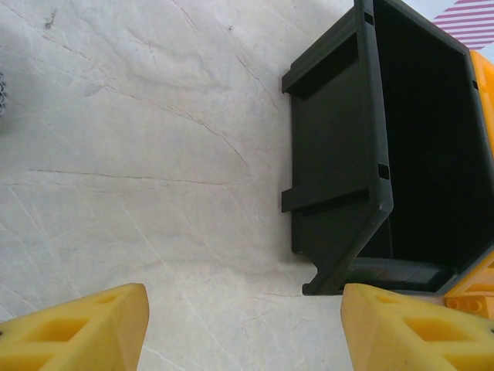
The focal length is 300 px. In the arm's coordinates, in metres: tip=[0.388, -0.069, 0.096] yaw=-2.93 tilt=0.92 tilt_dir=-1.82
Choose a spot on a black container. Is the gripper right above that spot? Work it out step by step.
Black container: at (390, 200)
Going straight down, the gripper lands at: (168, 298)
Gap right in the picture ≈ 0.072 m
Gap up in the picture ≈ 0.041 m
Picture right, in the arm's axes = (cos(yaw), sin(yaw)) = (cos(-2.93), sin(-2.93)) = (-0.978, -0.210)
Picture up, in the arm's axes = (-sin(yaw), cos(yaw)) = (0.210, -0.978)
Move = gap right × picture right + gap up × picture up = 0.072 × (-0.978, -0.210) + 0.041 × (0.210, -0.978) = (-0.062, -0.055) m
New position = tip + move = (0.388, -0.069) + (-0.062, -0.055) = (0.326, -0.124) m
Length of the move = √((-0.062)² + (-0.055)²) = 0.083 m
Lined up (within 0.02 m)? 0.083 ≥ 0.02, so no
